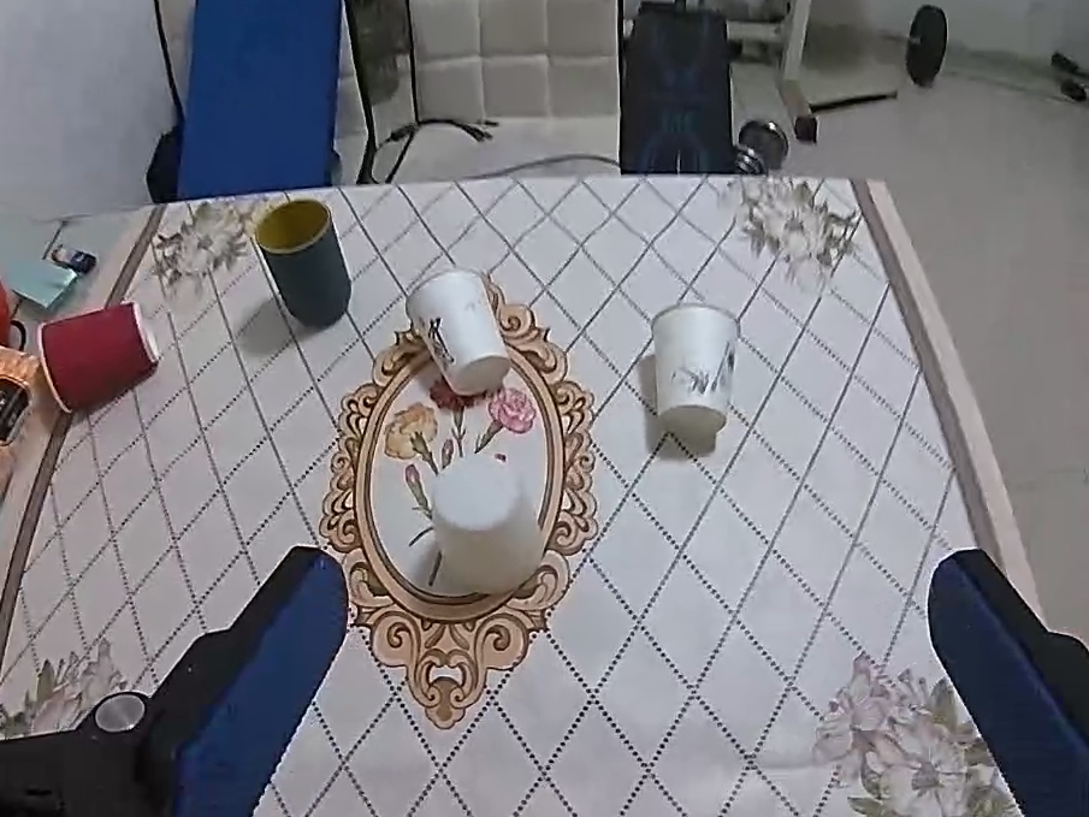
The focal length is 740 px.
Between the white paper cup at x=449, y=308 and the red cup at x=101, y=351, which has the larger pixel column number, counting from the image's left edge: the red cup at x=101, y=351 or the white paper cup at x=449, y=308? The white paper cup
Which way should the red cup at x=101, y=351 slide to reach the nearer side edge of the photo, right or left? Left
